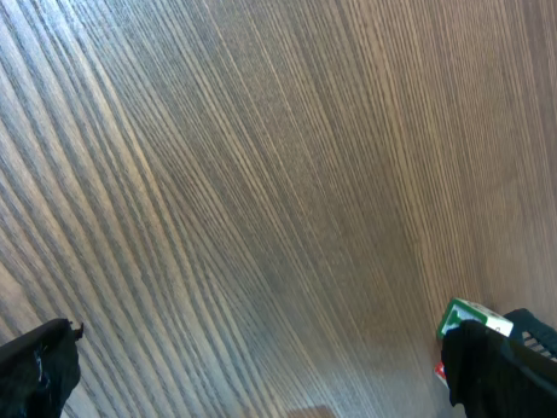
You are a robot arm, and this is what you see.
The gripper's remaining advance to be level with the green-and-white cube is 137 millimeters.
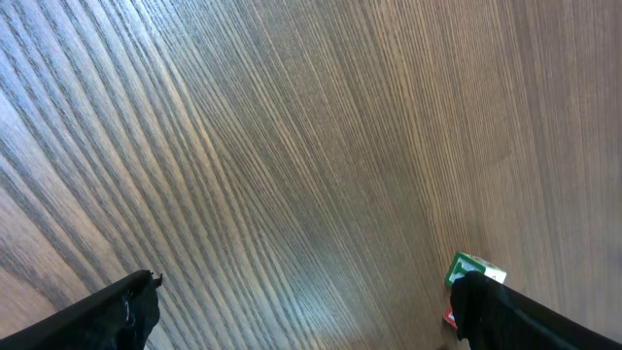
The gripper's remaining advance to be level with the green-and-white cube is 136 millimeters.
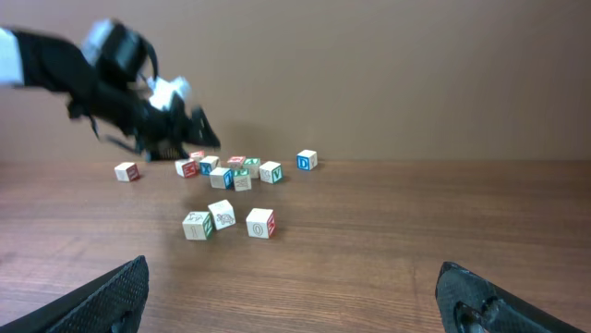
The gripper's remaining advance to be level with the lettered cube at x=198, y=225 is 268 millimeters.
